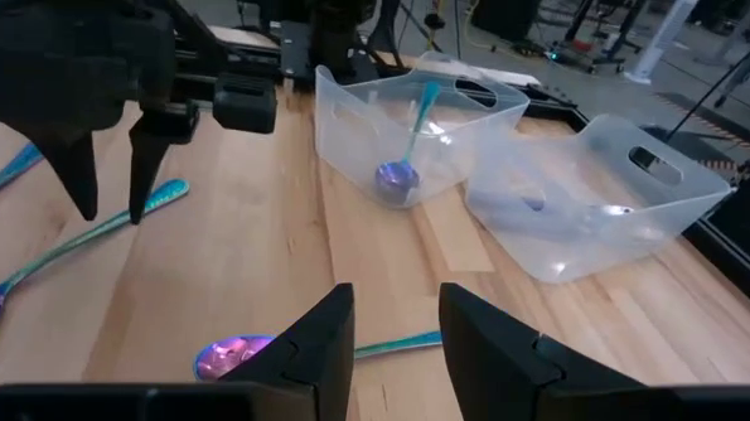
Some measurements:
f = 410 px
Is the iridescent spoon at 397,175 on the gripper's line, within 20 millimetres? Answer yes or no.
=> no
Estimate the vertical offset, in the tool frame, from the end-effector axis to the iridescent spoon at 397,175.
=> 26 millimetres down
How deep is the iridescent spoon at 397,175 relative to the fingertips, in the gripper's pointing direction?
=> approx. 249 millimetres
